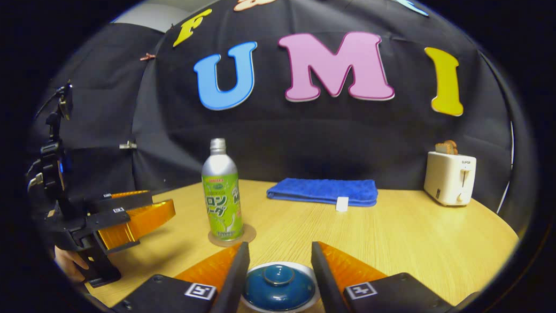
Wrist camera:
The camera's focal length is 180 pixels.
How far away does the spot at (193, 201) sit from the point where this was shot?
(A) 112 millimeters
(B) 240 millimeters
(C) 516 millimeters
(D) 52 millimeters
(C)
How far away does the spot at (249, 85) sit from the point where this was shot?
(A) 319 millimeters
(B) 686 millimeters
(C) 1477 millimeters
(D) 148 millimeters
(B)
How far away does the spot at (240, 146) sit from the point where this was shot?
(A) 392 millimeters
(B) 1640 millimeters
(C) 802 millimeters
(C)
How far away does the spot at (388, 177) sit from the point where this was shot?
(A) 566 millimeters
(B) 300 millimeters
(A)
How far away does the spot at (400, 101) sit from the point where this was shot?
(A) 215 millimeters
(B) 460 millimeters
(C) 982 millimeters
(B)
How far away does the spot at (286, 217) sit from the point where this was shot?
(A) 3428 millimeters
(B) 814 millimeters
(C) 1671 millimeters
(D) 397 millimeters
(D)
